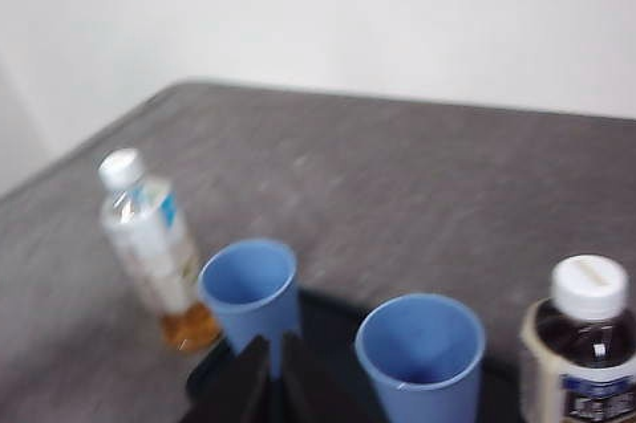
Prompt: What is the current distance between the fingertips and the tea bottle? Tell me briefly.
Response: Straight-line range from the fingertips to the tea bottle: 0.239 m.

